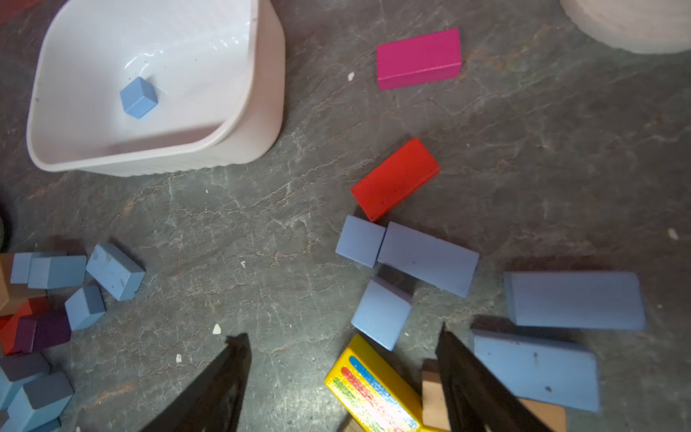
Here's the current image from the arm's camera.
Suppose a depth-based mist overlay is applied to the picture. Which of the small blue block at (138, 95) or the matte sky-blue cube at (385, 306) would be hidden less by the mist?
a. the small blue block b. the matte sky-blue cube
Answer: b
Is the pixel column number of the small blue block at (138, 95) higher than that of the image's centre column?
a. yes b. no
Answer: b
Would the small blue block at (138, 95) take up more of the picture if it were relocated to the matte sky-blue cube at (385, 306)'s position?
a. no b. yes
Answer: b
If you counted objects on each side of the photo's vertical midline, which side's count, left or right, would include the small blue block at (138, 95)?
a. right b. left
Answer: b
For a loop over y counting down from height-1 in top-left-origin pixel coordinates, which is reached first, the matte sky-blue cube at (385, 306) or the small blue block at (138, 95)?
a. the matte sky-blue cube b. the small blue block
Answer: a
